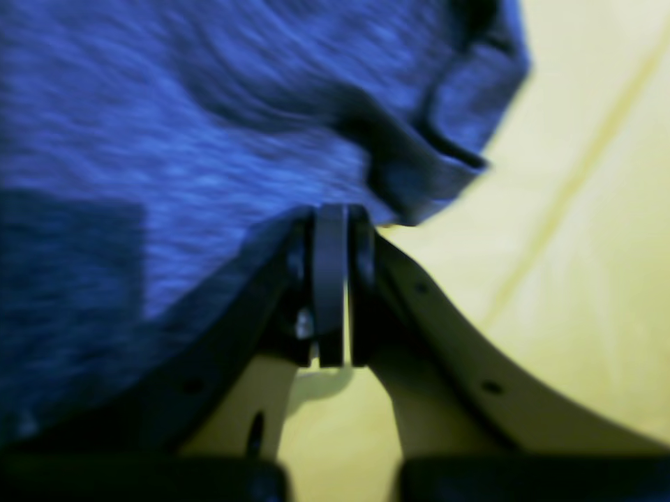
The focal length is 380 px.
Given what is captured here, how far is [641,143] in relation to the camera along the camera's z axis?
19.8 cm

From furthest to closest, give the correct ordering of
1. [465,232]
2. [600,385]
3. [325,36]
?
[600,385] > [465,232] > [325,36]

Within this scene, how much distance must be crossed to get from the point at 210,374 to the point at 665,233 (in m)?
0.28

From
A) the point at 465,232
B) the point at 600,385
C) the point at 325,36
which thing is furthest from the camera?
the point at 600,385

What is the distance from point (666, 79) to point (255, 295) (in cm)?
24.7

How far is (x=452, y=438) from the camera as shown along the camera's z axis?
0.06m

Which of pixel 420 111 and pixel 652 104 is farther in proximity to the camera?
pixel 652 104

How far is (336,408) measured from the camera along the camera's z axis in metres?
0.17

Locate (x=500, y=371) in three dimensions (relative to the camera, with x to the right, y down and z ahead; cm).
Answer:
(2.7, 2.0, 6.0)

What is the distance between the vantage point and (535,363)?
213 millimetres

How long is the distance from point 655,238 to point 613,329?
63mm

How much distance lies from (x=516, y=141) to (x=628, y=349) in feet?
0.59

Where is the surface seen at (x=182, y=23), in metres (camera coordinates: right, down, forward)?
(-0.043, -0.064, 0.111)

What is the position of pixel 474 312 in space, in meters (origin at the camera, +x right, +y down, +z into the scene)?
(0.070, 0.031, 0.187)

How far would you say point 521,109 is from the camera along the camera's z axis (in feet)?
0.55

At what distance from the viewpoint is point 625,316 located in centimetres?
23.4

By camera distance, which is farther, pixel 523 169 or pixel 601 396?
pixel 601 396

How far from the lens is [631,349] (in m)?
0.24

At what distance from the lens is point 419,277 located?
86 mm

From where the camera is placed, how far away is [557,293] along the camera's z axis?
0.677 feet

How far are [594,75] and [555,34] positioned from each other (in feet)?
0.11

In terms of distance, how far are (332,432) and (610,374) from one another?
19.8 centimetres

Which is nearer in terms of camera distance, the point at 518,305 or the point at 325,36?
the point at 325,36
